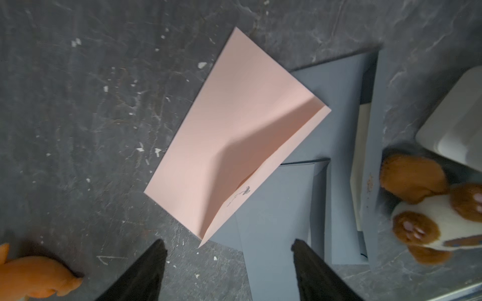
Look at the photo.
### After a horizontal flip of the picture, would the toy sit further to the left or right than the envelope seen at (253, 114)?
left

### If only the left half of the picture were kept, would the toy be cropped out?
yes

